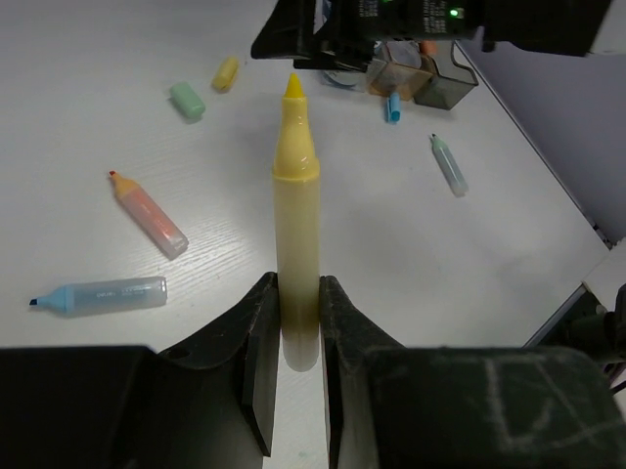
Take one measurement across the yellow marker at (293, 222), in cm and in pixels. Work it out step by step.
True span: about 1.3 cm
Edge pixels: (275, 222), (318, 222)
Span in the image = 318 - 275 = 43 px
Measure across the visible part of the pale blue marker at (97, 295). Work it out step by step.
True span: about 2.4 cm
Edge pixels: (97, 282), (99, 311)
Span in the image = sqrt((99 - 97)^2 + (311 - 282)^2) = 29 px
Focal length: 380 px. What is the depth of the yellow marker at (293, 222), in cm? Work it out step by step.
Distance = focal length * true span / span in the image = 380 * 1.3 / 43 = 11.5 cm
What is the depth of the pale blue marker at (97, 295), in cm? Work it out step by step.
Distance = focal length * true span / span in the image = 380 * 2.4 / 29 = 31.4 cm
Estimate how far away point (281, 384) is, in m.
0.101
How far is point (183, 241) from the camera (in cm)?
36.2
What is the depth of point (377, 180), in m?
0.505
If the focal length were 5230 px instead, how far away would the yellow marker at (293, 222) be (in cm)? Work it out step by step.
Distance = focal length * true span / span in the image = 5230 * 1.3 / 43 = 158.1 cm
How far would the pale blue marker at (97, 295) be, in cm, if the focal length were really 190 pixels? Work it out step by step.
Distance = focal length * true span / span in the image = 190 * 2.4 / 29 = 15.7 cm
